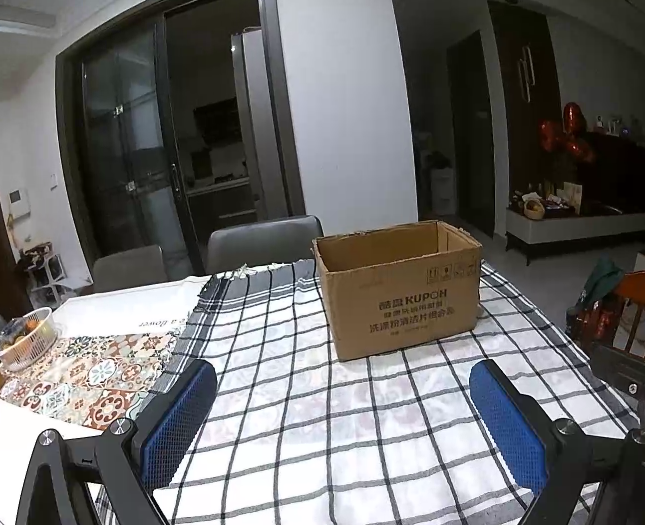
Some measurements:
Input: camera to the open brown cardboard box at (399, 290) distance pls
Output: About 16 in.
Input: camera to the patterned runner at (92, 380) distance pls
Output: About 18 in.
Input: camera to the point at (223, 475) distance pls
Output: About 11 in.
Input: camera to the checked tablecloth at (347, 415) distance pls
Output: About 14 in.
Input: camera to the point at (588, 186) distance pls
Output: About 80 in.
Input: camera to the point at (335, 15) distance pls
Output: About 47 in.
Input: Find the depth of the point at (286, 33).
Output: I'd say 49 in.
